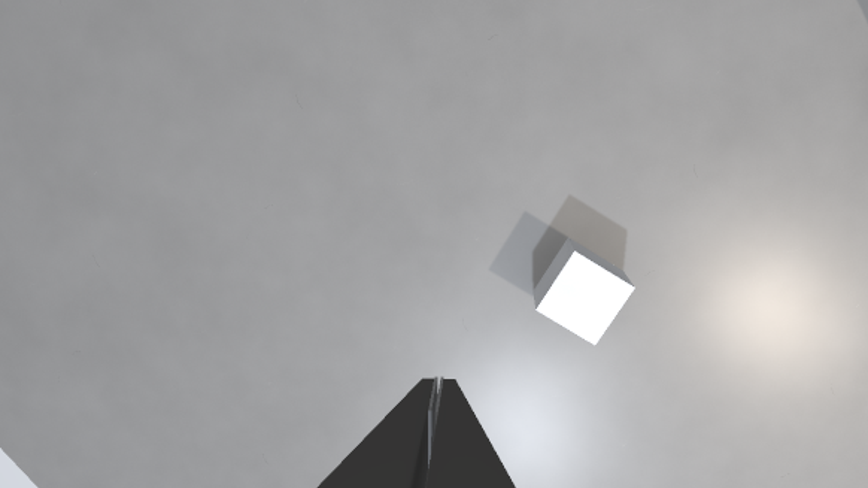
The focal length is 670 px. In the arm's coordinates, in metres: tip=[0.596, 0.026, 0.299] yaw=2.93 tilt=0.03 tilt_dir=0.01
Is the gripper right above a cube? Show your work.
Cube: pixel (582, 291)
Going straight down, the gripper lands at: (479, 228)
Error right in the image ≈ 0.061 m
Error up in the image ≈ -0.028 m
Image right, in the arm's axes = (cos(yaw), sin(yaw)) = (cos(2.93), sin(2.93)) = (-0.978, 0.210)
Image up, in the arm's axes = (-sin(yaw), cos(yaw)) = (-0.210, -0.978)
Move = error right * image right + error up * image up = 0.061 * (-0.978, 0.210) + (-0.028) * (-0.210, -0.978) = (-0.054, 0.040) m
Goal = tip + move = (0.596, 0.026) + (-0.054, 0.040) = (0.542, 0.066) m
Distance to move = sqrt((-0.054)^2 + 0.040^2) = 0.067 m
Lined up (within 0.02 m)? 0.067 >= 0.02, so no
